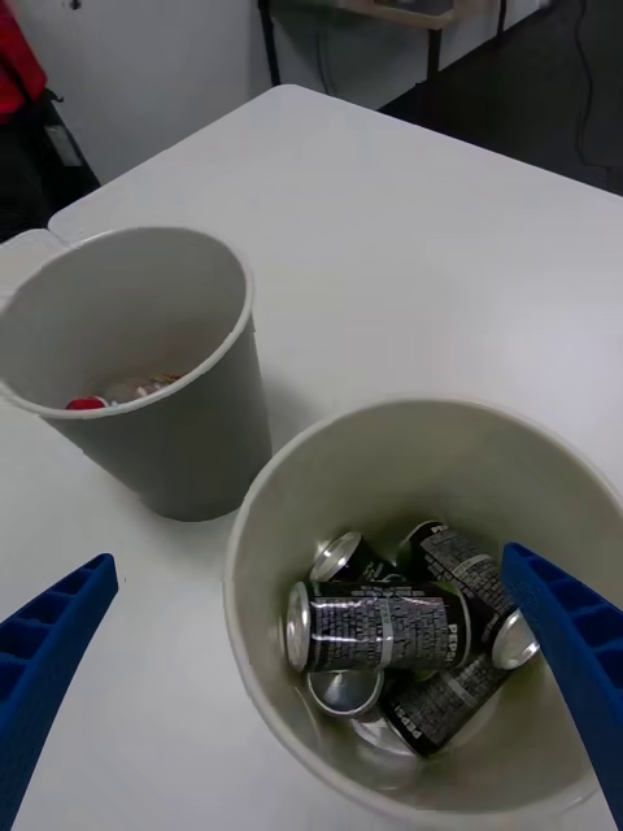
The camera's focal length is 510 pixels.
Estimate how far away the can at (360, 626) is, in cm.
31.3
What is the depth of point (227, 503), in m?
0.511
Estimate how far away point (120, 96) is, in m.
1.679
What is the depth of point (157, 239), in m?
0.448
